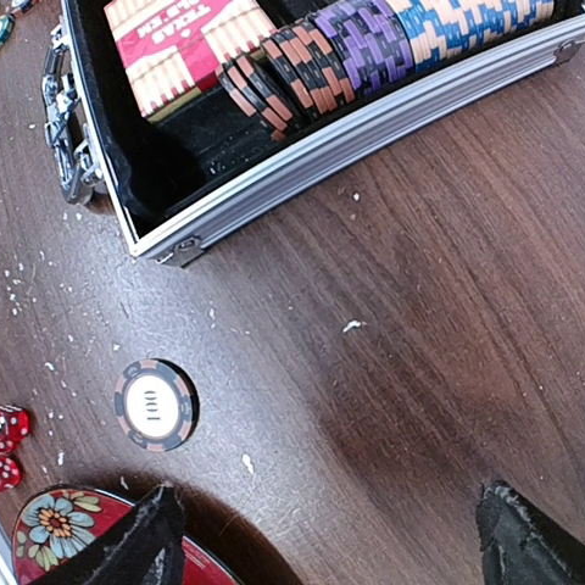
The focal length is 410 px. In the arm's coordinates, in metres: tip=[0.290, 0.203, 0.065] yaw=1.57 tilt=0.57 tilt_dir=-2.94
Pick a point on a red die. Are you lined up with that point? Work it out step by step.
Red die: pixel (3, 469)
Spot straight below the gripper: (350, 456)
Error right in the image ~ -0.184 m
Error up in the image ~ -0.028 m
Image right, in the arm's axes = (cos(yaw), sin(yaw)) = (cos(1.57), sin(1.57)) = (0.001, 1.000)
Image up, in the arm's axes = (-sin(yaw), cos(yaw)) = (-1.000, 0.001)
Move = error right * image right + error up * image up = -0.184 * (0.001, 1.000) + (-0.028) * (-1.000, 0.001) = (0.028, -0.184) m
New position = tip + move = (0.290, 0.203) + (0.028, -0.184) = (0.318, 0.019) m
Distance to move = sqrt(0.028**2 + (-0.184)**2) = 0.186 m
Lined up (within 0.02 m)? 0.186 >= 0.02, so no
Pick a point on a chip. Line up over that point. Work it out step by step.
Chip: pixel (156, 402)
Spot straight below the gripper: (350, 456)
Error right in the image ~ -0.079 m
Error up in the image ~ 0.019 m
Image right, in the arm's axes = (cos(yaw), sin(yaw)) = (cos(1.57), sin(1.57)) = (0.001, 1.000)
Image up, in the arm's axes = (-sin(yaw), cos(yaw)) = (-1.000, 0.001)
Move = error right * image right + error up * image up = -0.079 * (0.001, 1.000) + 0.019 * (-1.000, 0.001) = (-0.019, -0.079) m
New position = tip + move = (0.290, 0.203) + (-0.019, -0.079) = (0.271, 0.124) m
Distance to move = sqrt((-0.019)**2 + (-0.079)**2) = 0.081 m
Already lined up (within 0.02 m)? 0.081 >= 0.02, so no
